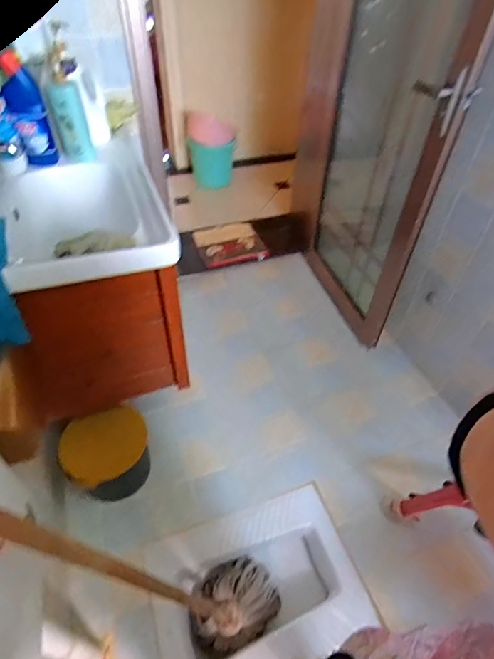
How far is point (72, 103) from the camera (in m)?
1.067
